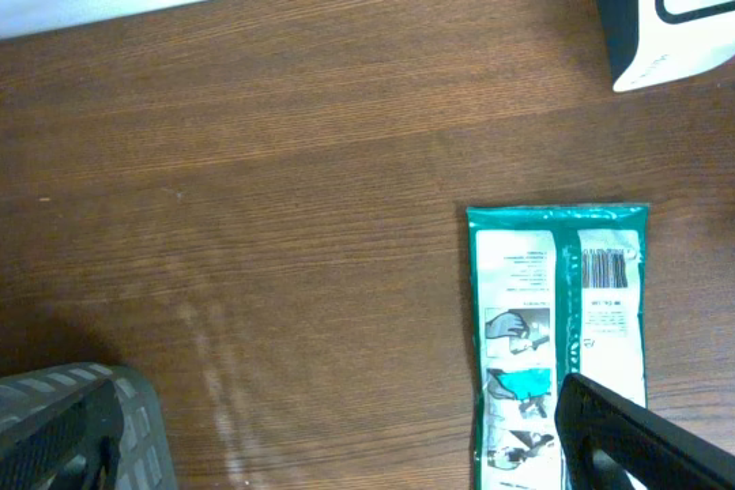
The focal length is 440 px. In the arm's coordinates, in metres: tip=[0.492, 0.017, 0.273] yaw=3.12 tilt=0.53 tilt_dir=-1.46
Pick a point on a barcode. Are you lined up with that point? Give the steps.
Barcode: at (605, 274)
Where the gripper would land: (366, 307)
Offset right in the picture: about 0.188 m
Offset up in the picture: about 0.031 m
Picture right, in the arm's axes = (cos(yaw), sin(yaw)) = (cos(3.12), sin(3.12)) = (-1.000, 0.022)
Picture up, in the arm's axes = (-sin(yaw), cos(yaw)) = (-0.022, -1.000)
Move = offset right * picture right + offset up * picture up = 0.188 * (-1.000, 0.022) + 0.031 * (-0.022, -1.000) = (-0.189, -0.027) m
New position = tip + move = (0.492, 0.017) + (-0.189, -0.027) = (0.303, -0.010) m
Length of the move = sqrt((-0.189)^2 + (-0.027)^2) = 0.191 m
Lined up (within 0.02 m)? 0.191 >= 0.02, so no
